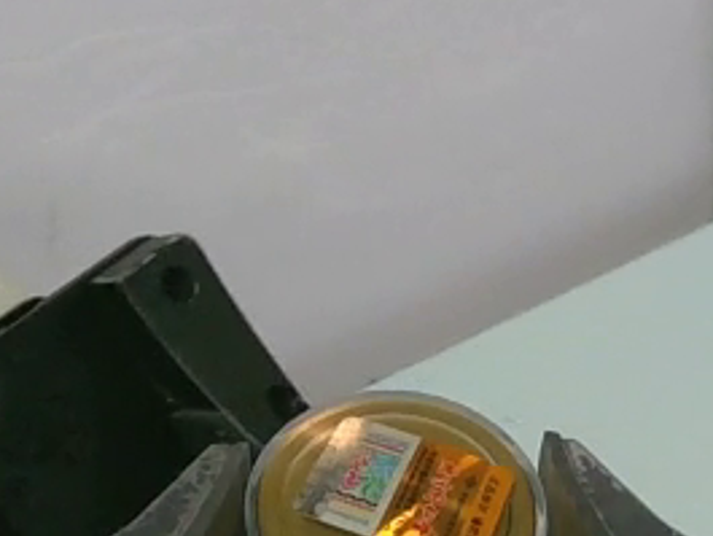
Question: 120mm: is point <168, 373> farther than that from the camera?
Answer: yep

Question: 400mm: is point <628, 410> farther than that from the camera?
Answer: yep

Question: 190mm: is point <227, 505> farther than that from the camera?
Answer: nope

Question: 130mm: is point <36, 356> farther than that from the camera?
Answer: yep

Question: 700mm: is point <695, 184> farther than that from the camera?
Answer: yep

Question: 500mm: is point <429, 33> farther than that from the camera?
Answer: yep

